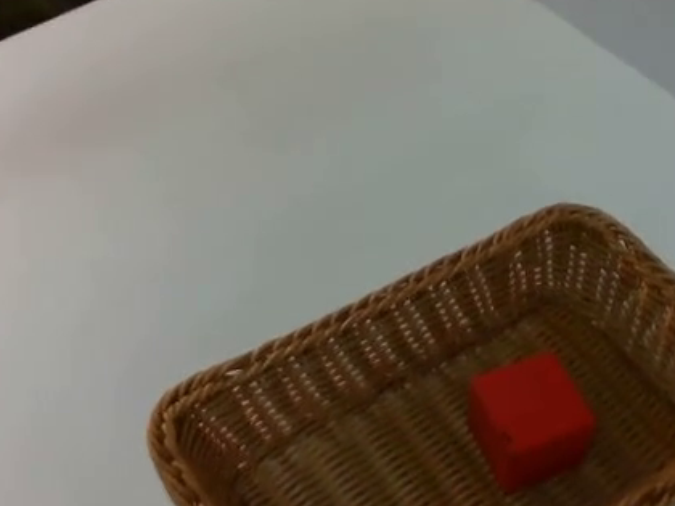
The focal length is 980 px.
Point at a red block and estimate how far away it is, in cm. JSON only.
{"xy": [534, 424], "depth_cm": 48.9}
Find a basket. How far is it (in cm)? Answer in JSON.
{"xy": [319, 463], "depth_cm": 53.4}
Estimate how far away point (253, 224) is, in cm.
65.0
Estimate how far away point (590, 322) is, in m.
0.597
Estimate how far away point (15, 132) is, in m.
0.690
